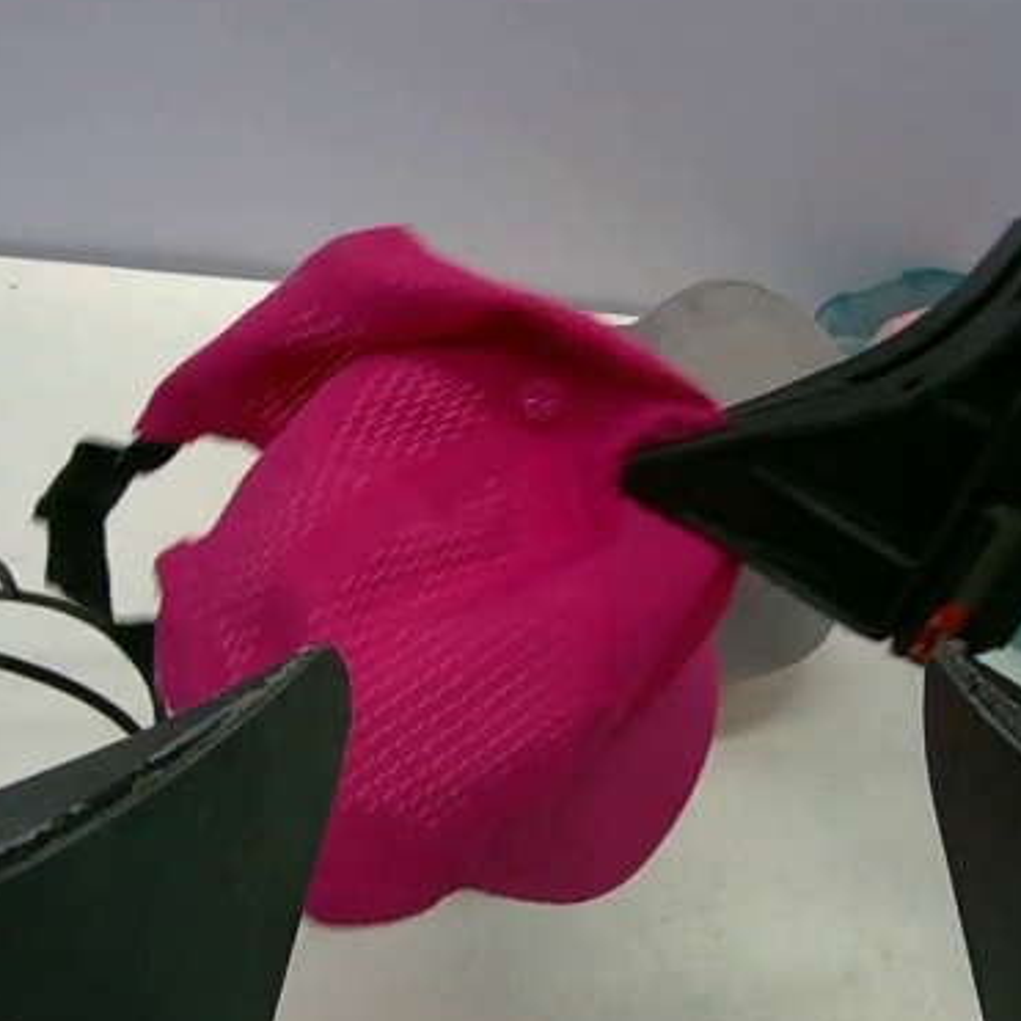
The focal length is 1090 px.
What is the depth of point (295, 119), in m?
0.72
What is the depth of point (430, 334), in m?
0.27
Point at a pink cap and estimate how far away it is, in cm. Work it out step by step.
Position in the image: (436, 524)
Edge pixels: (410, 235), (470, 887)
Size in pixels = √((470 - 410)² + (887 - 235)²) = 655 px
Actual size ≈ 16.8 cm
Distance from the camera = focal length · actual size / size in pixels = 1090 · 16.8 / 655 = 28.0 cm
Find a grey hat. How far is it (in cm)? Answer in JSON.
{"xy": [741, 339], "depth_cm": 57.0}
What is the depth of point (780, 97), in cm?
78.5
